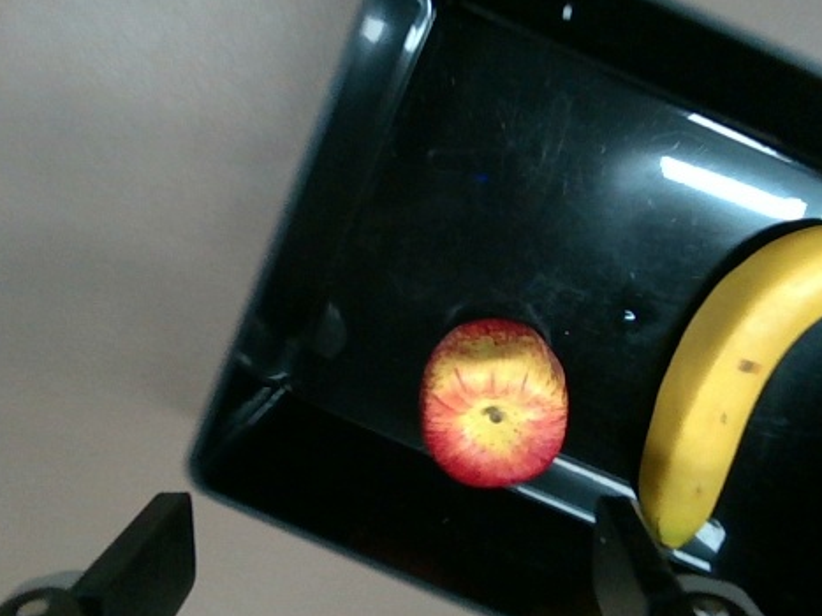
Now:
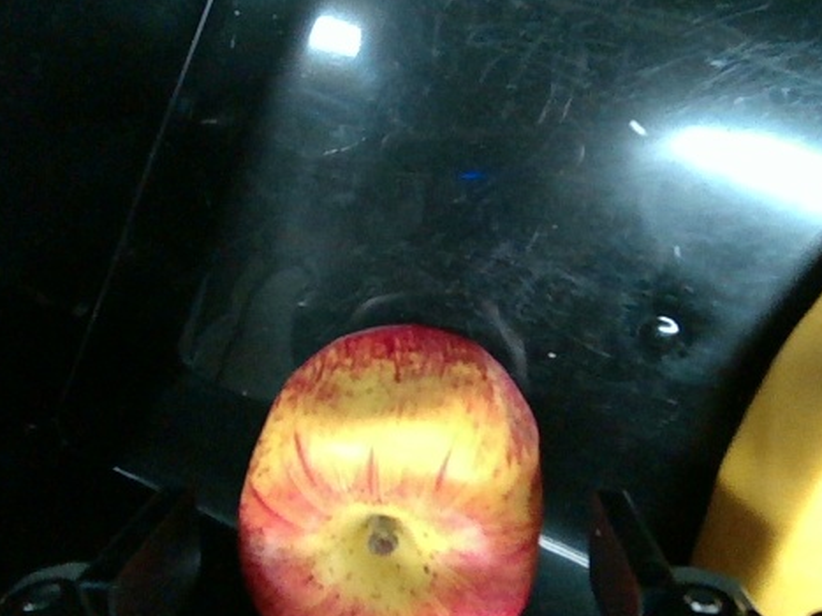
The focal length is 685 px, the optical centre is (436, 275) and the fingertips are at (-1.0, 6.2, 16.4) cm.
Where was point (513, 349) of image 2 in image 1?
[543, 331]
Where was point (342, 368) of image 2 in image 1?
[466, 340]
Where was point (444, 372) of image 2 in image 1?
[518, 340]
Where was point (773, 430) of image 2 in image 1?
[681, 366]
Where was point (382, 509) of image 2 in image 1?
[496, 401]
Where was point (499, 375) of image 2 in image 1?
[543, 342]
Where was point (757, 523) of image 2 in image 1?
[673, 413]
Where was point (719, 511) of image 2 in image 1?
[656, 412]
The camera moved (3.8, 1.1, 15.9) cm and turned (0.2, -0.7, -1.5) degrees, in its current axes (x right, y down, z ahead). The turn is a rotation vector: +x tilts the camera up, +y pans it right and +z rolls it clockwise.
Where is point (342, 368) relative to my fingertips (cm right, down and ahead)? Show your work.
In image 1: (466, 340)
Lens distortion: small
Corrected for the turn = (466, 340) rotated by (-0.2, 0.7, 1.5) degrees = (473, 343)
Disparity in x = 473 − 342 = 131 px
Pixels from centre = 473 − 436 = 37 px
Depth = (focal length × move right − pixels from centre × move ahead) ÷ disparity = (685 × 3.8 − 37 × 15.9) ÷ 131 = (2603 − 588.3) ÷ 131 = 2014.7 ÷ 131 = 15.4 cm
Right of the camera = (x − centre x) × depth ÷ focal length = (342 − 436) × 15.4 ÷ 685 = -2.1 cm
Down from the camera = (y − centre y) × depth ÷ focal length = (368 − 275) × 15.4 ÷ 685 = 2.1 cm
Offset = (right, down, depth) − fingertips = (-2.1, 2.1, 15.4) − (-1.0, 6.2, 16.4) = (-1.1, -4.1, -1.0) cm
Would the fingertips close on that exact spot? no
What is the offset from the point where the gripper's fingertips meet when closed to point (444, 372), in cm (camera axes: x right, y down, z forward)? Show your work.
In image 1: (518, 340)
Lens distortion: small
Corrected for the turn = (518, 340) rotated by (-0.2, 0.7, 1.5) degrees = (525, 345)
Disparity in x = 525 − 444 = 81 px
Pixels from centre = 525 − 436 = 89 px
Depth = (focal length × move right − pixels from centre × move ahead) ÷ disparity = (685 × 3.8 − 89 × 15.9) ÷ 81 = (2603 − 1415.1) ÷ 81 = 1187.9 ÷ 81 = 14.7 cm
Right of the camera = (x − centre x) × depth ÷ focal length = (444 − 436) × 14.7 ÷ 685 = 0.2 cm
Down from the camera = (y − centre y) × depth ÷ focal length = (372 − 275) × 14.7 ÷ 685 = 2.1 cm
Offset = (right, down, depth) − fingertips = (0.2, 2.1, 14.7) − (-1.0, 6.2, 16.4) = (1.2, -4.1, -1.7) cm
Would the fingertips close on that exact spot? no
